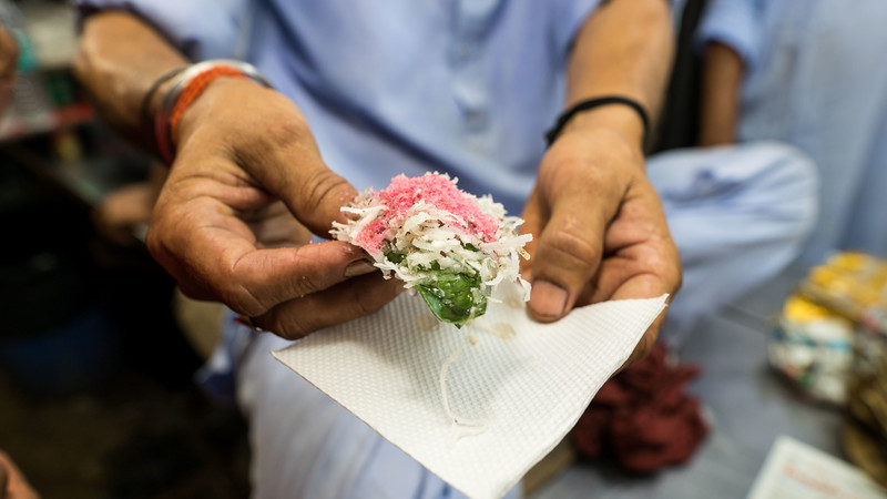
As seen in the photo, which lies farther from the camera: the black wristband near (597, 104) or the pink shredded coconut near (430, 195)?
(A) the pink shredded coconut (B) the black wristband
B
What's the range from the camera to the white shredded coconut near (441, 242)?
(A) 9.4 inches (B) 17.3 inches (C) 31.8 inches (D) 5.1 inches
A
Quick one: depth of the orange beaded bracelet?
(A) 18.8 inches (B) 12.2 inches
B
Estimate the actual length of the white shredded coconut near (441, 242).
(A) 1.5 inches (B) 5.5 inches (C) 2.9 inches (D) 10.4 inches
C
